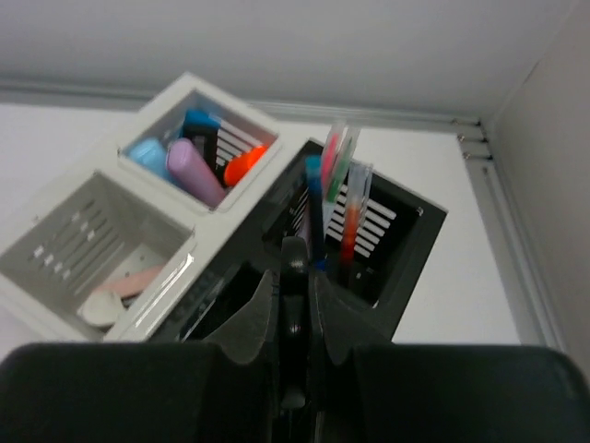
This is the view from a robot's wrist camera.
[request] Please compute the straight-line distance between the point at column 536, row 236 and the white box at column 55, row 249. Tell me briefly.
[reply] Approximately 48.6 cm.
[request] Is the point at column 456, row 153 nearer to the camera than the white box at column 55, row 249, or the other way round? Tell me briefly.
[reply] Closer: the white box at column 55, row 249
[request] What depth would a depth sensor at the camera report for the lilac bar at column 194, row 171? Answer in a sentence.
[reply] Its depth is about 23.1 cm.
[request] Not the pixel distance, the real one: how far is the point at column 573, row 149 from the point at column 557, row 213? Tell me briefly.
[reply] Looks like 7.3 cm.
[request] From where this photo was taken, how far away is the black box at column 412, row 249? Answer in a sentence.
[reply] I'd say 22.0 cm.
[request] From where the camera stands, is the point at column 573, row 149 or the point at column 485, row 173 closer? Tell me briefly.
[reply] Should be the point at column 573, row 149.
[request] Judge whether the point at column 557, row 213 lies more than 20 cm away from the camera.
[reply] yes
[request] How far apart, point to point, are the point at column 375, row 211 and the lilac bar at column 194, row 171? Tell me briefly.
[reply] About 12.6 cm.
